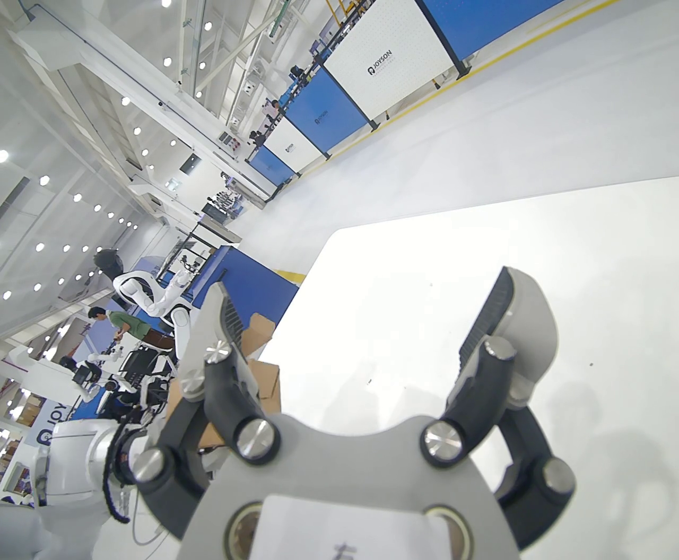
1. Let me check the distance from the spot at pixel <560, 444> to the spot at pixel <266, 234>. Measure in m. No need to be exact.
roughly 5.04 meters
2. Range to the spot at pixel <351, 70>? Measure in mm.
roughly 3284 millimeters
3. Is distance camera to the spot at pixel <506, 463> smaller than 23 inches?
yes
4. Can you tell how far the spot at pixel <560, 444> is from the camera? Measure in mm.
roughly 246 millimeters
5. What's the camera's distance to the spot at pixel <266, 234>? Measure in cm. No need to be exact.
roughly 488 centimeters
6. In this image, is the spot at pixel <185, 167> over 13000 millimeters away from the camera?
no
